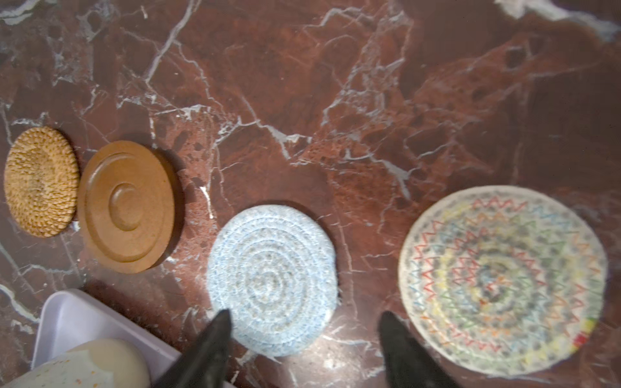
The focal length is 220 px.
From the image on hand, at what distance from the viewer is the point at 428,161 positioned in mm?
143

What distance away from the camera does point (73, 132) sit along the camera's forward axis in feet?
0.720

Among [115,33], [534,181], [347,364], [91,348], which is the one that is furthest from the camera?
[115,33]

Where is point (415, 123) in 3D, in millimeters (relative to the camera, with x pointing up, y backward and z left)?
(44, -145, -75)

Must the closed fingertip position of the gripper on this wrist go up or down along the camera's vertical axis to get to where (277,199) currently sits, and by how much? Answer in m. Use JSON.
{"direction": "up", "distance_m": 0.047}

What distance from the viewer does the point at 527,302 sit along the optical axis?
0.128m

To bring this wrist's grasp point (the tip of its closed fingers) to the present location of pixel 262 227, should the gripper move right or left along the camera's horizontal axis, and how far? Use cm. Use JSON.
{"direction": "left", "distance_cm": 2.9}

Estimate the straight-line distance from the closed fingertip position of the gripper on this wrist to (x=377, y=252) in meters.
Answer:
0.080

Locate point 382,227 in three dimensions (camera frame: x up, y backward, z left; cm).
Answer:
(-2.1, -15.1, -5.5)

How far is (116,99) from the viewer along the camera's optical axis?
20.5cm

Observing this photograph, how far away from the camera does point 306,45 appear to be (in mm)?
161

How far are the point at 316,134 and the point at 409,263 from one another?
0.103 metres

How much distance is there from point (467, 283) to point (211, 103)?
0.219m

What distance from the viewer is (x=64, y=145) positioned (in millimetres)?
217

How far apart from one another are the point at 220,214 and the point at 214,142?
5.5 centimetres

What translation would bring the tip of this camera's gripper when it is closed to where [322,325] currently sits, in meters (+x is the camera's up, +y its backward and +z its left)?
(-0.037, -0.062, -0.016)

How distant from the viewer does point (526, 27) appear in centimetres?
12.9

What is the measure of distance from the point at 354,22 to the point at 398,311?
0.623ft

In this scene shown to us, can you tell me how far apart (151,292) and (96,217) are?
3.29 inches

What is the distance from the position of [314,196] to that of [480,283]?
0.115 m

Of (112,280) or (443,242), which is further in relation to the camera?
(112,280)

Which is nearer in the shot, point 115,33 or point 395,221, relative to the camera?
point 395,221

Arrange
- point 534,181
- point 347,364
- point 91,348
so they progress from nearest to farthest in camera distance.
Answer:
point 534,181 < point 347,364 < point 91,348

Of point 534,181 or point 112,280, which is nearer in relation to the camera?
point 534,181

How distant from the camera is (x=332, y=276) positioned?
0.153m

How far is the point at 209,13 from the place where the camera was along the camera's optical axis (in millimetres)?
179

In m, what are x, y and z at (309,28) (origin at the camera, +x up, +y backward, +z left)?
(0.114, -0.160, -0.005)
